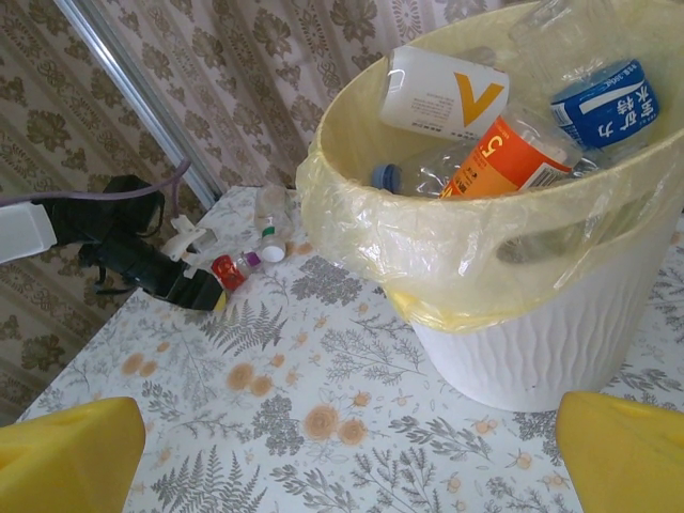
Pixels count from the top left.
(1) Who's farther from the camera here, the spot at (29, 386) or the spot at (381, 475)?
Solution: The spot at (29, 386).
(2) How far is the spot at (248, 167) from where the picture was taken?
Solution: 87.9 cm.
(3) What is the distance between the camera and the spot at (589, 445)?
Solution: 8.2 cm.
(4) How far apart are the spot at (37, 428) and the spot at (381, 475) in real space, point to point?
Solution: 40.7 cm.
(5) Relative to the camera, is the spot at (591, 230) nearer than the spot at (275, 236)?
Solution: Yes.
